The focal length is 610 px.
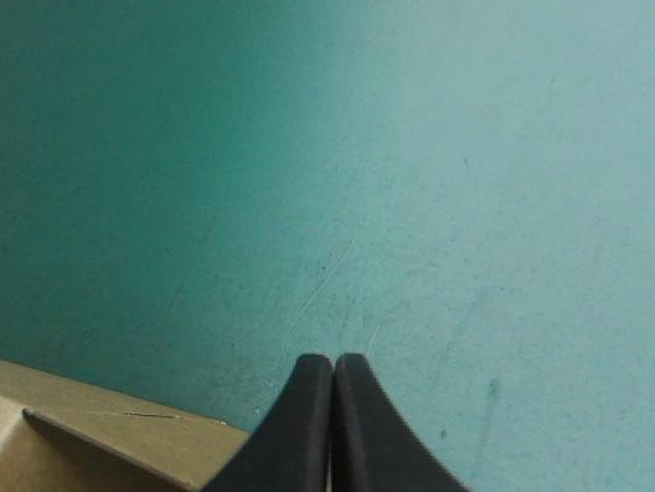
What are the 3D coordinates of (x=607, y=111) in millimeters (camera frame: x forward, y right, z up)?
(405, 183, 88)

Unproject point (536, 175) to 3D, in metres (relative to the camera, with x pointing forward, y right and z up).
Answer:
(0.391, 0.133, 0.045)

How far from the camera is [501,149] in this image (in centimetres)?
39.9

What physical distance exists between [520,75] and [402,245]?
0.150m

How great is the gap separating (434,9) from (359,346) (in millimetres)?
252

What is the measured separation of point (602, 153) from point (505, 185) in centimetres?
6.6

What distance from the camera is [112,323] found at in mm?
372

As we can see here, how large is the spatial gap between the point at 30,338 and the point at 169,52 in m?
0.217

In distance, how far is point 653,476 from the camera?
1.062ft

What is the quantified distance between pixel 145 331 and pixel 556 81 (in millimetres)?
313

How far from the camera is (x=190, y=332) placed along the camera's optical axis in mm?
367

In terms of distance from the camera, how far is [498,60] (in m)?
0.425

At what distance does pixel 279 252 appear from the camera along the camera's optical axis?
1.253ft

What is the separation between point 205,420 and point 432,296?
14.7 centimetres

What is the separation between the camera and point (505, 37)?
16.99 inches

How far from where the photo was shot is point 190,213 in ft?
1.299

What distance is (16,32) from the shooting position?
1.500ft

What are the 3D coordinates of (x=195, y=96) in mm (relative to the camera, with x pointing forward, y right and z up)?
(428, -92, 105)
